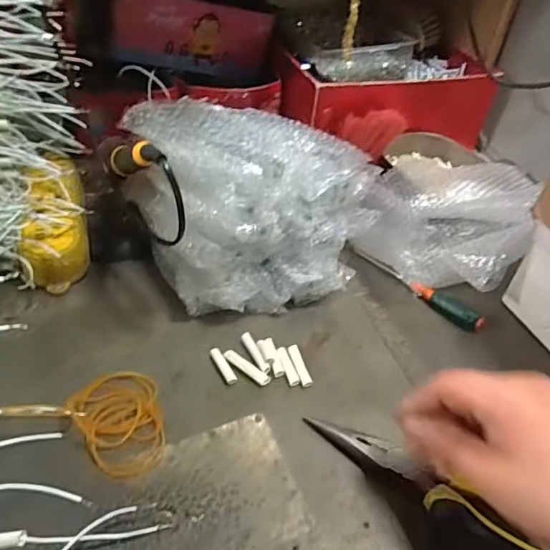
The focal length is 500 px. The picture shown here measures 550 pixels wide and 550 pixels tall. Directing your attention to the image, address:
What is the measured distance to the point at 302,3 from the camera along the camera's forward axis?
31.41 inches

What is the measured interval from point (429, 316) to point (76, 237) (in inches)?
12.85

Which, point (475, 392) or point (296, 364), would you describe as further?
point (296, 364)

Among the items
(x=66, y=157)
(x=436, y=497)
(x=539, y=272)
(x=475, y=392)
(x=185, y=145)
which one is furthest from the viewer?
(x=66, y=157)

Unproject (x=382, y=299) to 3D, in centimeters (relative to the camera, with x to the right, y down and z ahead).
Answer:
(10.2, 2.4, 47.3)

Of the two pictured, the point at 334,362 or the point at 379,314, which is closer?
the point at 334,362

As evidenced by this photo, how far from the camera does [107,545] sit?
0.936 ft

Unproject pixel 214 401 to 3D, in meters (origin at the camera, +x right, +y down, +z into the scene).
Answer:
(-0.045, 0.094, 0.368)

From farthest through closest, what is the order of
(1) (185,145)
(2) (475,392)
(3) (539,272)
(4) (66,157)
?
1. (4) (66,157)
2. (3) (539,272)
3. (1) (185,145)
4. (2) (475,392)

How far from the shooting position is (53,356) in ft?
1.276

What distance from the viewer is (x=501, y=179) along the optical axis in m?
0.546

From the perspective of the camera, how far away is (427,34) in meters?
0.729

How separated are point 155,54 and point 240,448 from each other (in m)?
0.510

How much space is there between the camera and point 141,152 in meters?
0.345

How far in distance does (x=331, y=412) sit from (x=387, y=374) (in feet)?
0.193

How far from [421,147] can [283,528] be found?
51.4 cm

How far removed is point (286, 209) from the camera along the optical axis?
42.3 centimetres

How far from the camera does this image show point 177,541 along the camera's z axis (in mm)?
286

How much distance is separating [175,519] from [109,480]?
2.01 inches

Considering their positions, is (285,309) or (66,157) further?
(66,157)

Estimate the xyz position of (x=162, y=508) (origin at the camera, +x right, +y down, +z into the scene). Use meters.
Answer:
(-0.069, 0.142, 0.298)

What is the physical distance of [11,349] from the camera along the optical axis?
39.6 cm

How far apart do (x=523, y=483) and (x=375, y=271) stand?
0.913 feet
